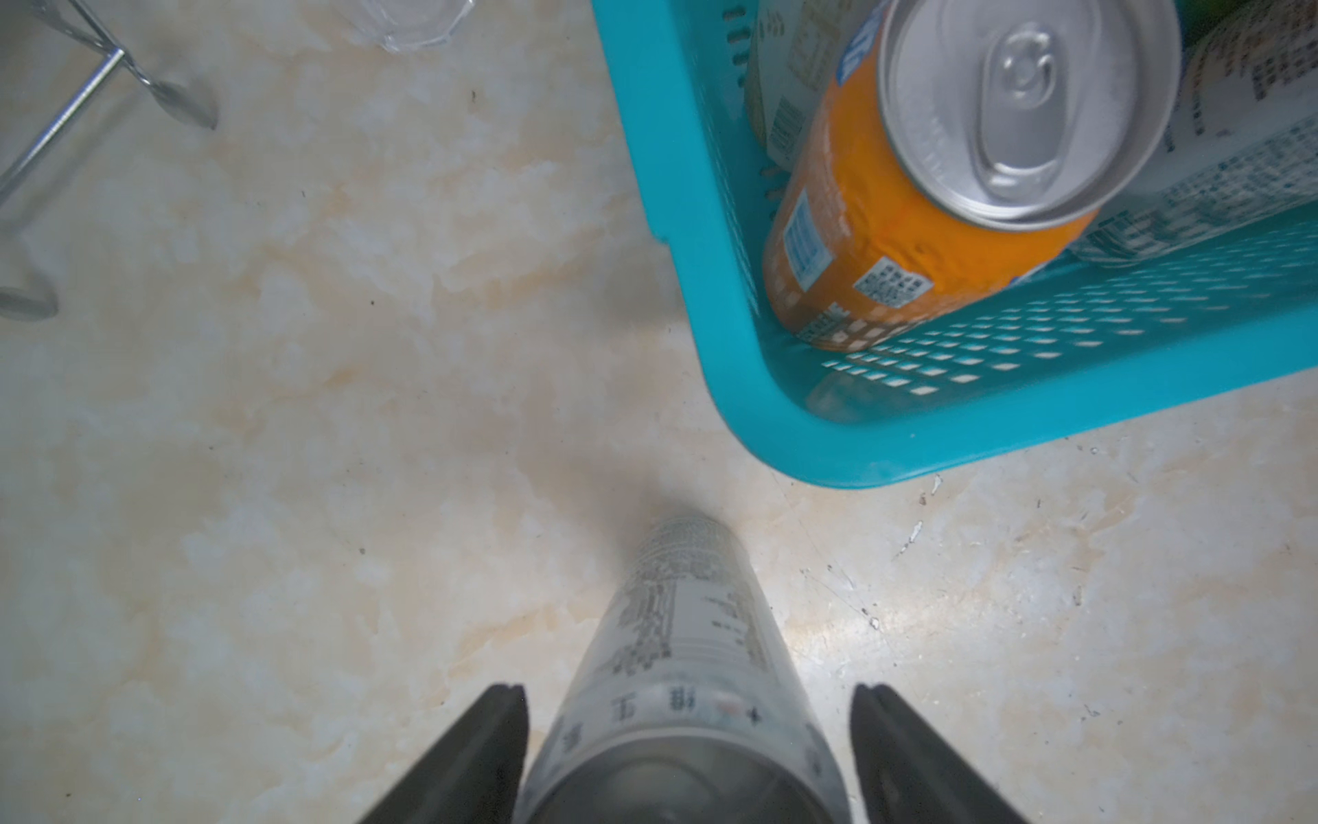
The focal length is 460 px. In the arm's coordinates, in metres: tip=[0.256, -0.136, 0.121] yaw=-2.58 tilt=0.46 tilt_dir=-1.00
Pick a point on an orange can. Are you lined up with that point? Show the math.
Orange can: at (995, 110)
Going straight down, the gripper lands at: (673, 693)
Error right in the image ≈ 0.057 m
Error up in the image ≈ 0.104 m
Image right, in the arm's axes = (cos(yaw), sin(yaw)) = (cos(-2.58), sin(-2.58)) = (-0.846, -0.533)
Image up, in the arm's axes = (-sin(yaw), cos(yaw)) = (0.533, -0.846)
Move = error right * image right + error up * image up = 0.057 * (-0.846, -0.533) + 0.104 * (0.533, -0.846) = (0.007, -0.118) m
Target = tip + move = (0.256, -0.136) + (0.007, -0.118) = (0.263, -0.254) m
Distance to move = sqrt(0.007^2 + (-0.118)^2) = 0.118 m
Lined up (within 0.02 m)? 0.118 >= 0.02, so no
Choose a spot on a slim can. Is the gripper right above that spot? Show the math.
Slim can: at (684, 733)
Going straight down, the gripper lands at: (673, 693)
Error right in the image ≈ 0.001 m
Error up in the image ≈ 0.010 m (measured in the arm's xy plane; from this camera angle, the point appears below the landing spot)
Image right, in the arm's axes = (cos(yaw), sin(yaw)) = (cos(-2.58), sin(-2.58)) = (-0.846, -0.533)
Image up, in the arm's axes = (-sin(yaw), cos(yaw)) = (0.533, -0.846)
Move = error right * image right + error up * image up = 0.001 * (-0.846, -0.533) + 0.010 * (0.533, -0.846) = (0.004, -0.009) m
Target = tip + move = (0.256, -0.136) + (0.004, -0.009) = (0.260, -0.145) m
Distance to move = sqrt(0.004^2 + (-0.009)^2) = 0.010 m
Lined up (within 0.02 m)? 0.010 < 0.02, so yes
